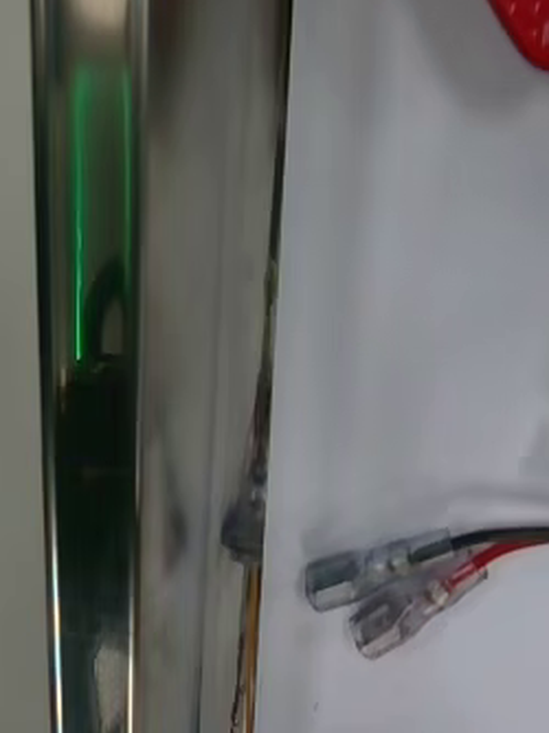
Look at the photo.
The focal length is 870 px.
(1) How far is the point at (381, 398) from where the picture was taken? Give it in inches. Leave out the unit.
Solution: 4.8
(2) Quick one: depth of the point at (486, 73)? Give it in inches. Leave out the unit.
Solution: 4.3
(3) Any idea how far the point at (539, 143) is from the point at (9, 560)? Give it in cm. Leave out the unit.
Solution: 9.9
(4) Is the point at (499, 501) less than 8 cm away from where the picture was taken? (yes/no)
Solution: no
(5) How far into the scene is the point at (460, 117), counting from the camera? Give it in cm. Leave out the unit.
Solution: 11.1
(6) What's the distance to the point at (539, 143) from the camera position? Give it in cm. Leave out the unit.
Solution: 11.0
